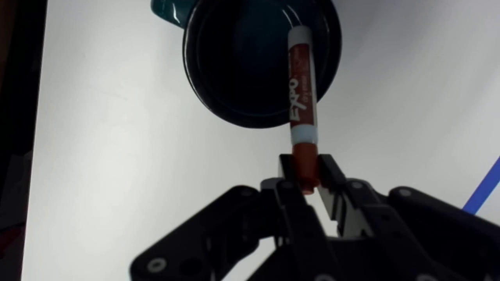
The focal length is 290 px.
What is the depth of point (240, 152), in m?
0.311
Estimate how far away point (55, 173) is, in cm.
29.9
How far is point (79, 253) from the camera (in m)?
0.342
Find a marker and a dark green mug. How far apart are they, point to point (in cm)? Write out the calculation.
Marker: at (301, 75), depth: about 18.7 cm
Dark green mug: at (235, 48), depth: about 23.9 cm
Gap across the image: about 5.8 cm
Depth gap = 23.9 - 18.7 = 5.2 cm
Distance = sqrt(gap across the image^2 + depth gap^2) = sqrt(5.8^2 + 5.2^2) = 7.8 cm
